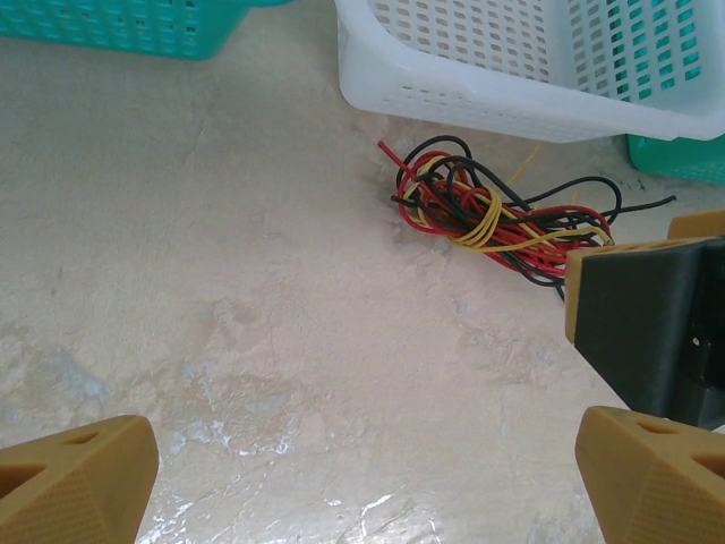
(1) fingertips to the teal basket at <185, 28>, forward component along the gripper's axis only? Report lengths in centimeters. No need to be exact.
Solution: 17 cm
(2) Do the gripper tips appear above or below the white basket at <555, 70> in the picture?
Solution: below
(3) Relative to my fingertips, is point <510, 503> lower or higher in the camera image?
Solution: lower
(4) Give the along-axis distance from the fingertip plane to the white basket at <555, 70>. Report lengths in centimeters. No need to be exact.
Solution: 32 cm
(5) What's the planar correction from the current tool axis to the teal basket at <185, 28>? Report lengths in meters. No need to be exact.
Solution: 0.08 m to the left, 0.08 m up
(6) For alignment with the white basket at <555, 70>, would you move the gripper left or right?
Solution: right
